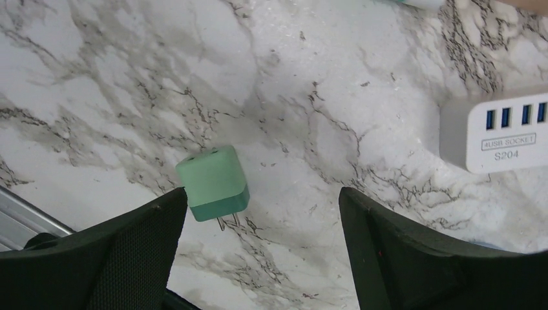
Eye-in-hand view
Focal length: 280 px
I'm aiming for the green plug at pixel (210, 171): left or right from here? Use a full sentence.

To bring the tool in line with the green plug at pixel (210, 171), nudge it left.

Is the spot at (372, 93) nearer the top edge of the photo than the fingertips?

Yes.

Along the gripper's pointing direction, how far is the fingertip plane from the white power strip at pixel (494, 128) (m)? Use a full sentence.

The along-axis distance from the fingertips to the white power strip at pixel (494, 128) works out to 0.045 m.

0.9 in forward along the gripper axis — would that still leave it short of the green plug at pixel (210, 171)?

yes

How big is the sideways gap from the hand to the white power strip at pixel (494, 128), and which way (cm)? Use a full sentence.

The lateral shift required before the jaws line up with the white power strip at pixel (494, 128) is 14.7 cm right.

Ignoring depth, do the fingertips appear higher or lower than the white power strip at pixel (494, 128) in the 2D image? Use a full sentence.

In the 2D image, the fingertips appear lower than the white power strip at pixel (494, 128).

